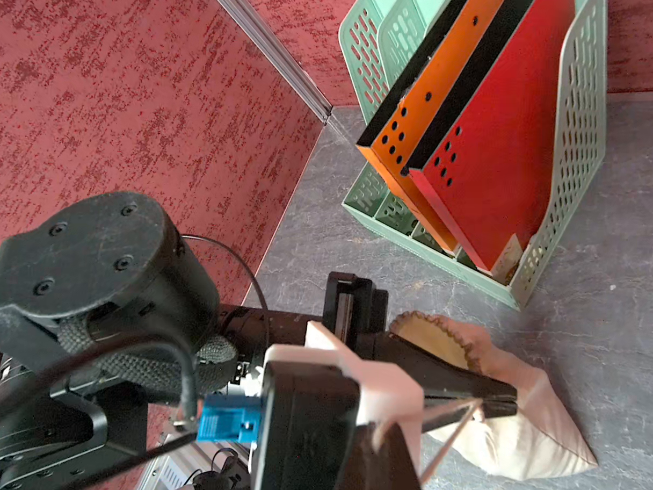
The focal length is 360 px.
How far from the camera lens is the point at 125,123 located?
67.2 centimetres

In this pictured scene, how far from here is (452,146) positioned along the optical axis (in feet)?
0.939

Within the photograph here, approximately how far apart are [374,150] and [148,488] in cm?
80.9

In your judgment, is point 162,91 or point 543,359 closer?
point 543,359

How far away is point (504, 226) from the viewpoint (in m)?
0.404

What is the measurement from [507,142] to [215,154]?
61.9cm

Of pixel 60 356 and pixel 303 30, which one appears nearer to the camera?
pixel 60 356

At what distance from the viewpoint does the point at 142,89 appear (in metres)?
0.679

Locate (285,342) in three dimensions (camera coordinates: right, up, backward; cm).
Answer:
(-2.0, -4.8, -19.6)

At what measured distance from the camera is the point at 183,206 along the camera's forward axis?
0.767 m

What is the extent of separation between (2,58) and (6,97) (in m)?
0.048

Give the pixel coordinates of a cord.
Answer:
(449, 440)

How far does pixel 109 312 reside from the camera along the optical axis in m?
0.150

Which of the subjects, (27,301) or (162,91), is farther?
(162,91)

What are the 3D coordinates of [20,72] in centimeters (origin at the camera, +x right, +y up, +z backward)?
(-43.0, 23.0, -57.2)

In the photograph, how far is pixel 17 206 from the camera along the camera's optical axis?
1.965ft

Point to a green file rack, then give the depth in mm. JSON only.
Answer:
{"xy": [582, 146], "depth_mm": 415}

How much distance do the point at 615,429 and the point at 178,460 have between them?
755 mm

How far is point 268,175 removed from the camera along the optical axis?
2.927 ft
